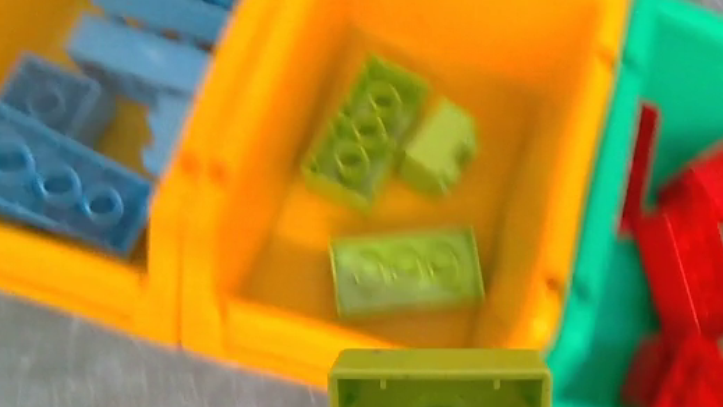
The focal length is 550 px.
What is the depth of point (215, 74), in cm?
17.5
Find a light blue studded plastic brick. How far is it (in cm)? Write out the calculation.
Pixel: (59, 187)
Opposite edges: (36, 226), (79, 143)
Apparent size = sqrt((79 - 36)^2 + (226 - 143)^2) = 93 px
True size: about 3.4 cm
Distance from the camera = focal length * true size / apparent size = 550 * 3.4 / 93 = 20.1 cm
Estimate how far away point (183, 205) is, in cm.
16.5
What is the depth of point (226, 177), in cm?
16.8
